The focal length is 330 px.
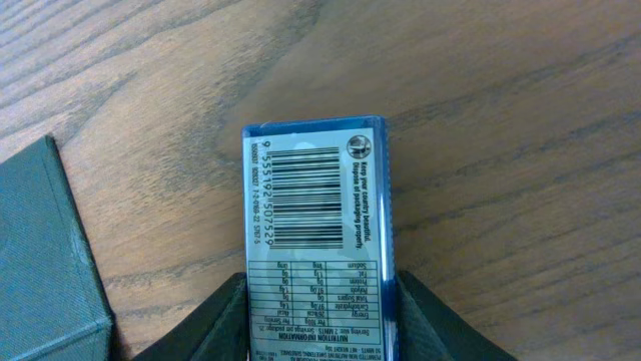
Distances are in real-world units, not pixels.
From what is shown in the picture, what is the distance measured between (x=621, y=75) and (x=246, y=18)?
0.377 ft

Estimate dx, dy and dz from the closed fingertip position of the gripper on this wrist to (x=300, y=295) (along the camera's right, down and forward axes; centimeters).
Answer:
(-0.4, -0.5, -1.3)

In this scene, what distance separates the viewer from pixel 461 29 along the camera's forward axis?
0.10 meters

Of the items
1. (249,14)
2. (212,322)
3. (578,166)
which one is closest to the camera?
(212,322)

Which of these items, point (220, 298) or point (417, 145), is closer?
point (220, 298)

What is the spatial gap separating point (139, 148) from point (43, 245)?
0.06m

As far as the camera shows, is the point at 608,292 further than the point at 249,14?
No

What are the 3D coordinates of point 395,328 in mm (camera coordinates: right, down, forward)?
(19, 37, 79)

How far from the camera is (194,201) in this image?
0.12 metres

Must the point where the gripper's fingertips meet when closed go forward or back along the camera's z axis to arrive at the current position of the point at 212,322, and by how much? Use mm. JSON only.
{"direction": "back", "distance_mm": 26}

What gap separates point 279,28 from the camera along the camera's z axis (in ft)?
0.36

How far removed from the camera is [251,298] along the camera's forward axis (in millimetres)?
85

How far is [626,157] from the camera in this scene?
87 mm

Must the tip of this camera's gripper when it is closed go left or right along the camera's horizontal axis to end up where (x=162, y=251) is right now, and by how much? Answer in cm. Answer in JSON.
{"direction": "left", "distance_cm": 5.6}

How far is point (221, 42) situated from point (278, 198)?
0.07 meters

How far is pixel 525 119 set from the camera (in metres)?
0.09

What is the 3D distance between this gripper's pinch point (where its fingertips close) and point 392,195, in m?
0.04

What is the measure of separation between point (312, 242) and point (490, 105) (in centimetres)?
6.6

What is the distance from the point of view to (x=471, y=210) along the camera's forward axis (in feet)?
0.31

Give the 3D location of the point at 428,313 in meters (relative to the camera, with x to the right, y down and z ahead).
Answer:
(0.024, 0.029, 0.070)

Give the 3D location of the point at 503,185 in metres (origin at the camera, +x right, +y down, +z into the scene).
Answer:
(0.054, 0.002, 0.094)

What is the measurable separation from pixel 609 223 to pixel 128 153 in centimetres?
15.7

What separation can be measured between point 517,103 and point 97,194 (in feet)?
0.49

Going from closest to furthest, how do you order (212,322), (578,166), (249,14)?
1. (212,322)
2. (578,166)
3. (249,14)

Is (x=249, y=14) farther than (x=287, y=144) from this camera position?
Yes

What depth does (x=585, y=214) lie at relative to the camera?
8.9 centimetres

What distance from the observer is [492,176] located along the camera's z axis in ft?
0.31
